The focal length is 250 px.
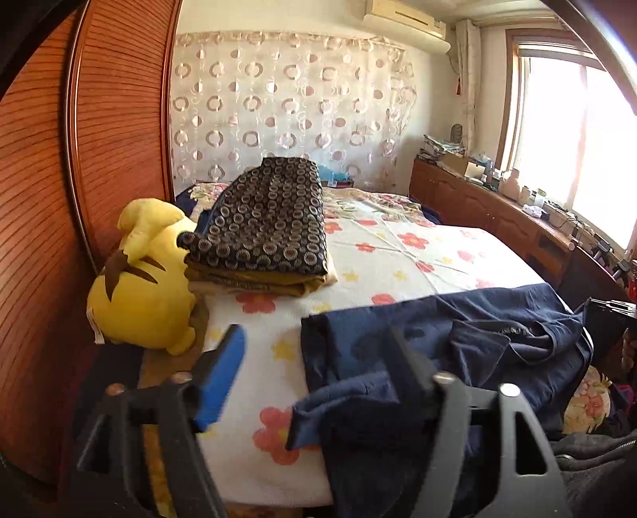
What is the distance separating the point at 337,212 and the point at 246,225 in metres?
0.900

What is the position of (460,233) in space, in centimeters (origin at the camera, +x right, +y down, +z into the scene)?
(35.5, -8.4, 51.3)

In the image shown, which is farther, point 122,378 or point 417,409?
point 122,378

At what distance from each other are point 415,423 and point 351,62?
89.90 inches

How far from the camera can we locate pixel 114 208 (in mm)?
613

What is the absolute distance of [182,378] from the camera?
0.233ft

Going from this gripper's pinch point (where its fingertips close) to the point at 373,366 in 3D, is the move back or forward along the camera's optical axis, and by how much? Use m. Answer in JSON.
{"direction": "forward", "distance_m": 0.075}

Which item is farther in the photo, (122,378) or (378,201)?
(378,201)

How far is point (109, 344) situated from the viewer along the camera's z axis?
37.9 centimetres

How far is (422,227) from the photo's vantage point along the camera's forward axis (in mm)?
510

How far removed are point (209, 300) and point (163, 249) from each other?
27.9 cm

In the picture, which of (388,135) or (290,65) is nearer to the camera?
(290,65)

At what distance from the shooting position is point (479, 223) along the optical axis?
4.581ft

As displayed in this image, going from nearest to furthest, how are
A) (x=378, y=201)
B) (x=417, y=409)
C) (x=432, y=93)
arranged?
1. (x=417, y=409)
2. (x=378, y=201)
3. (x=432, y=93)

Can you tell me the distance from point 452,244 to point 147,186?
3.666 feet

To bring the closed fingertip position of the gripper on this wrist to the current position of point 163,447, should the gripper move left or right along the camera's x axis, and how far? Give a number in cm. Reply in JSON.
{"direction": "left", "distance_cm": 3.8}

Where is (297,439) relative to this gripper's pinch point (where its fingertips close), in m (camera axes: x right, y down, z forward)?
(-0.010, 0.083, 0.011)

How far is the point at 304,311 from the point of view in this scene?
0.273 metres

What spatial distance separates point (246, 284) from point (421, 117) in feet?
7.814

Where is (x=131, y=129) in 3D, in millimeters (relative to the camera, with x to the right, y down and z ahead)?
(-678, -522, 627)

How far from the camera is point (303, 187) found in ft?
1.262

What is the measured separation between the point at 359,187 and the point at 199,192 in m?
1.460

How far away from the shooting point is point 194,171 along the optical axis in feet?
5.998

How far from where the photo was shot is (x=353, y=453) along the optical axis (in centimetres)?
13.8

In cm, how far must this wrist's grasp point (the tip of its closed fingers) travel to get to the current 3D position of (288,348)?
11.1

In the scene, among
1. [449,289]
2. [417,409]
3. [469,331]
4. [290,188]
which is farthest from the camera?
[290,188]

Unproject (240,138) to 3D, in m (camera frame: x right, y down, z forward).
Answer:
(-0.585, -1.059, 1.748)
